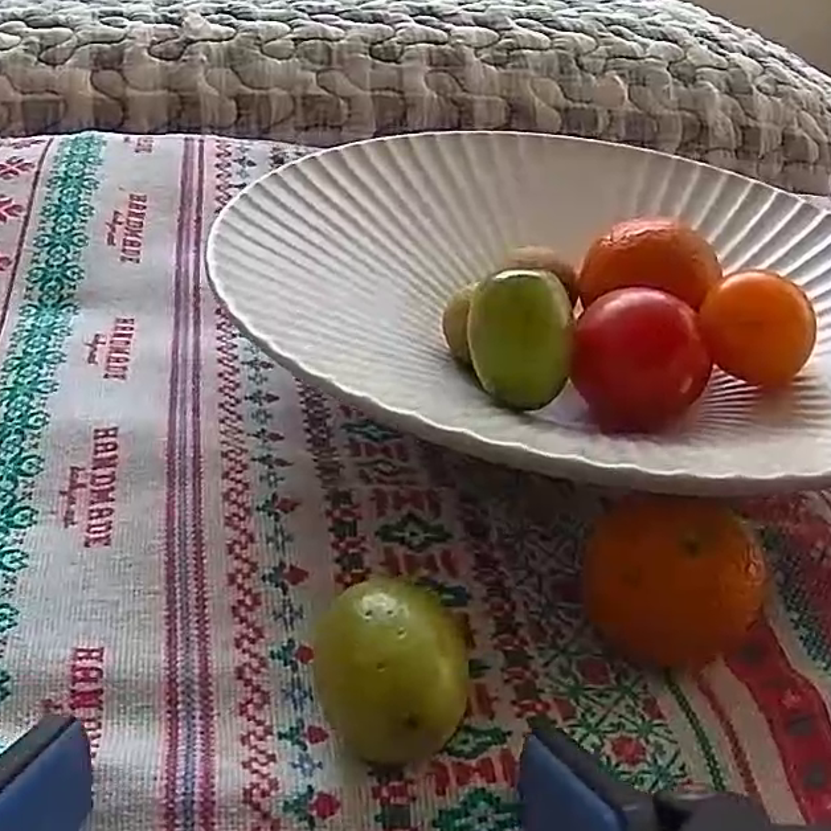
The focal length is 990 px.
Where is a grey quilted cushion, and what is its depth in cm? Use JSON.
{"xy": [363, 31], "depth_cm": 41.7}
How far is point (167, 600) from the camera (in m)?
0.198
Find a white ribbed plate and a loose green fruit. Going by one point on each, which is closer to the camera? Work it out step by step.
White ribbed plate: at (336, 226), depth ≈ 28.8 cm
Loose green fruit: at (387, 688), depth ≈ 16.0 cm
Depths: 16.0 < 28.8
Answer: loose green fruit
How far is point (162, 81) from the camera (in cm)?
39.7
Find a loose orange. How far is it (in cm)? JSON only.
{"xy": [671, 581], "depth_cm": 17.8}
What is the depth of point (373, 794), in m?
0.162
